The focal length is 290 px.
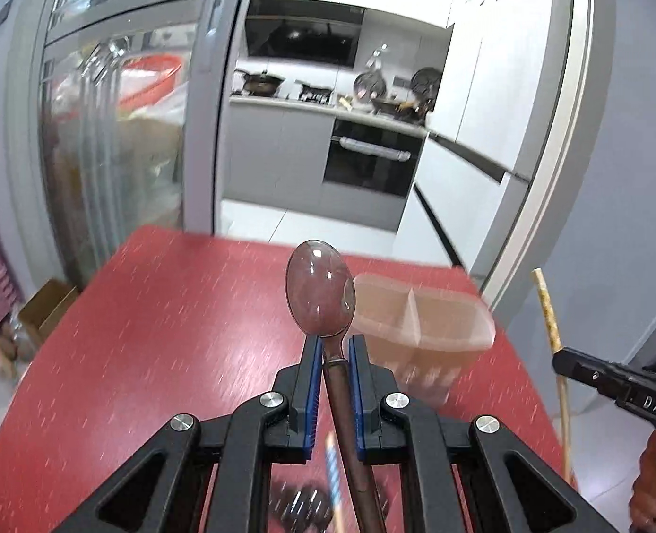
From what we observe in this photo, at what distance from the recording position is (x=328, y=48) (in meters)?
1.834

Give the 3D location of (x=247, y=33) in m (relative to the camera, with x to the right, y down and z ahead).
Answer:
(-0.676, -1.912, 1.768)

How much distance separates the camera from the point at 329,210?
207.9cm

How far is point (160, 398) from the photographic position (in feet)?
0.890

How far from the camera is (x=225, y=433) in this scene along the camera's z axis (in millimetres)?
68

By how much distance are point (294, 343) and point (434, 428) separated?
0.337 metres

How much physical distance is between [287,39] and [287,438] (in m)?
2.559

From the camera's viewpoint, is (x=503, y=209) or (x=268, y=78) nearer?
(x=503, y=209)

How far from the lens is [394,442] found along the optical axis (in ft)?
0.220

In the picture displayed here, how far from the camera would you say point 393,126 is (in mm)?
1709

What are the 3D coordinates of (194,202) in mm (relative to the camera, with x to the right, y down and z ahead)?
(-283, -134, 561)

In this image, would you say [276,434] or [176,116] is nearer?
[276,434]

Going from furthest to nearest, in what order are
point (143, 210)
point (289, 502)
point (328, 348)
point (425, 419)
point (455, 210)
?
point (455, 210) > point (143, 210) > point (289, 502) > point (328, 348) > point (425, 419)

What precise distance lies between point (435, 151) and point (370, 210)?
36.56 inches

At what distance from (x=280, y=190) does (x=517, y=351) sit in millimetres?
1811

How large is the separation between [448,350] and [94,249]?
934 mm

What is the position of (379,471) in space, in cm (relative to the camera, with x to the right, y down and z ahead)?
(5.3, 21.7, 24.9)

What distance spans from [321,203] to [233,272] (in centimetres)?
163.1

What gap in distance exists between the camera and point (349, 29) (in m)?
1.721

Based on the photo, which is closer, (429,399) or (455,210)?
(429,399)

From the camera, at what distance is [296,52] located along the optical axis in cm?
186.5

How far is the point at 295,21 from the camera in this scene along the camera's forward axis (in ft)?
5.565

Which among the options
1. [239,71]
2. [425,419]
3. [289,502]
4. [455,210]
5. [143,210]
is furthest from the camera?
[239,71]
